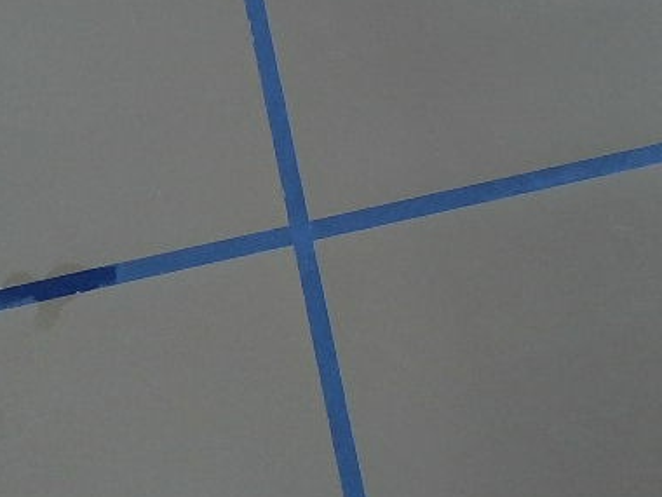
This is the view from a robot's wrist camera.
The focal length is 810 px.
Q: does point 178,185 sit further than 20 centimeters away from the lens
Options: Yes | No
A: Yes
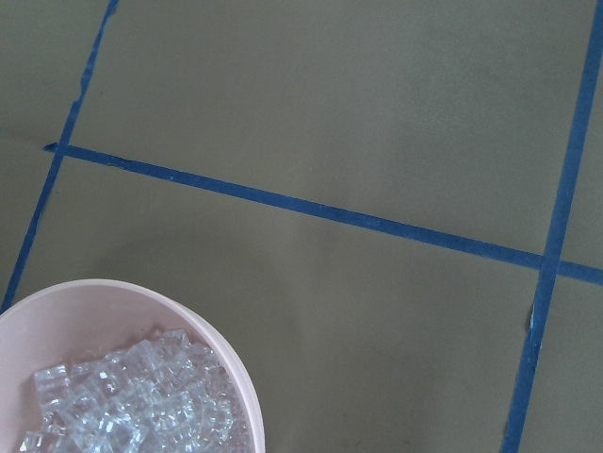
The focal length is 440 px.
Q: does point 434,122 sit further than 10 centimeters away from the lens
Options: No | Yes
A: Yes
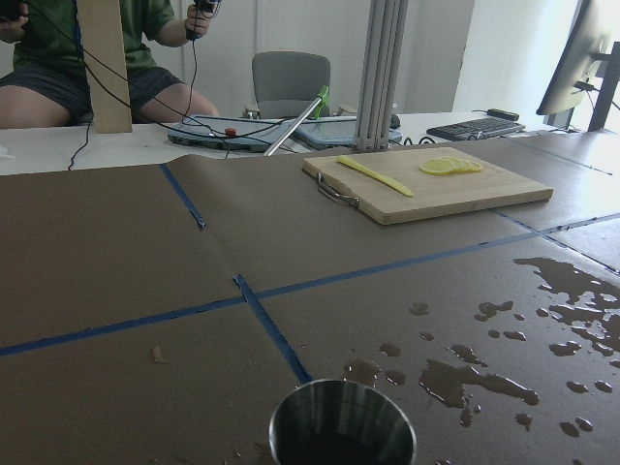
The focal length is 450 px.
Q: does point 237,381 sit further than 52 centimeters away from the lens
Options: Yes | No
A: No
